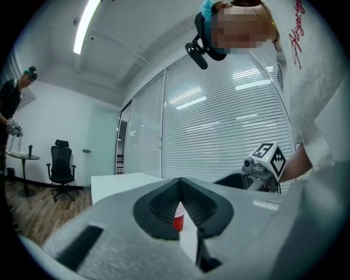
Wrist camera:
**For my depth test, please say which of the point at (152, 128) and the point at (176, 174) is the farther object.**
point at (152, 128)

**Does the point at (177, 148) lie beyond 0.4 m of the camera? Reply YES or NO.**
YES

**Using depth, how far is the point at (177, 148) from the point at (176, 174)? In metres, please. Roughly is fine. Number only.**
0.25

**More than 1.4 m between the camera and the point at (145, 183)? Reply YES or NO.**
NO

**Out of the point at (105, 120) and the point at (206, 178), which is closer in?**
point at (206, 178)

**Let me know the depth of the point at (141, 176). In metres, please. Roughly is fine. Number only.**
0.85

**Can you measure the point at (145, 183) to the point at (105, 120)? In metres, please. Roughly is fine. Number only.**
2.49

